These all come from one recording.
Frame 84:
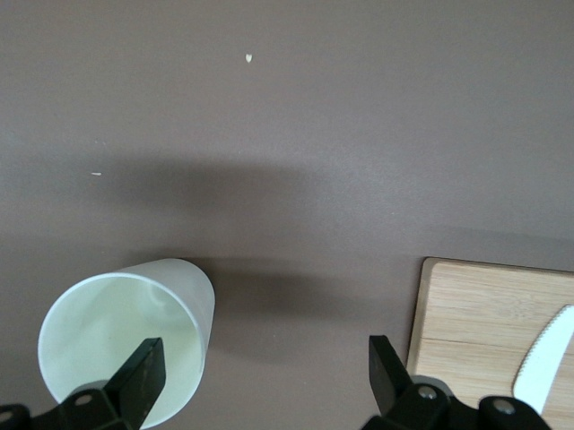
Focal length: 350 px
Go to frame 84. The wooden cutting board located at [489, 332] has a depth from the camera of 9 inches.
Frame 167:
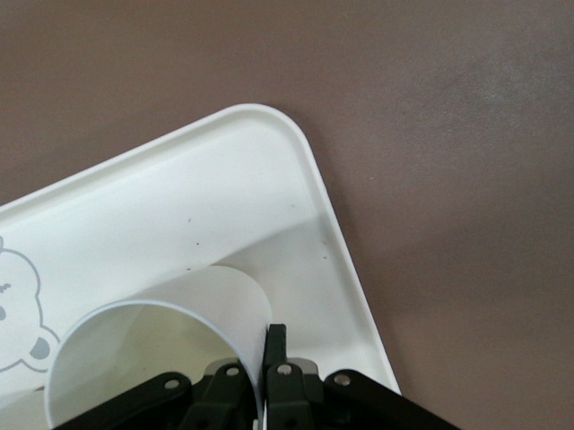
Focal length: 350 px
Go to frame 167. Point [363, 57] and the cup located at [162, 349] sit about 7 inches from each other.
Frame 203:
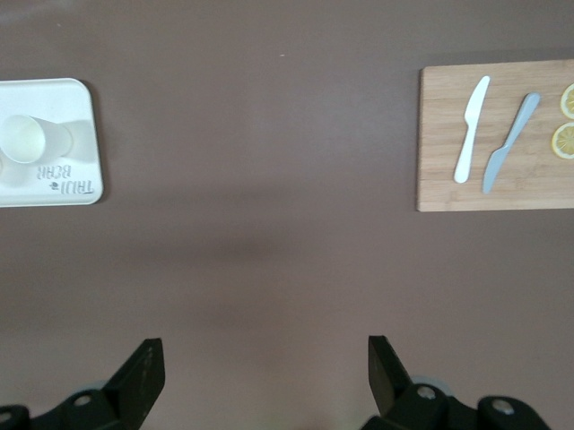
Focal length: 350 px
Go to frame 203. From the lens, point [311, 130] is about 23 inches away.
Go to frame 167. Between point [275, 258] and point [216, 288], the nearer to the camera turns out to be point [216, 288].
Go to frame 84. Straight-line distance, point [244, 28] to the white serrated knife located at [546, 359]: 12 inches.
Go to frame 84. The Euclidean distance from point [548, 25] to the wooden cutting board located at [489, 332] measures 8 inches.
